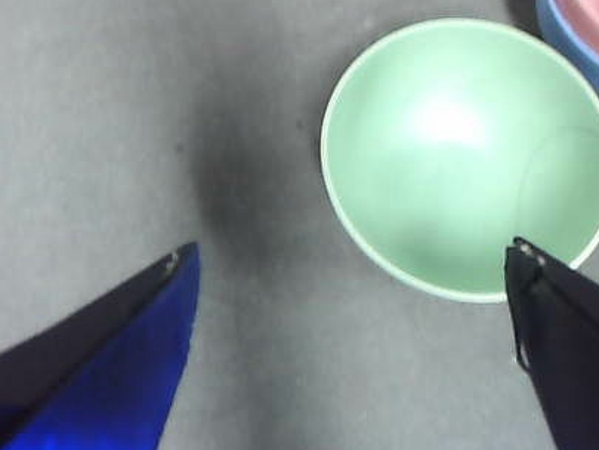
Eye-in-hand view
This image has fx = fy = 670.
Query: Distance the end effector must still advance to draw even with the green bowl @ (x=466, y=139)?
Result: Close to 269 mm.
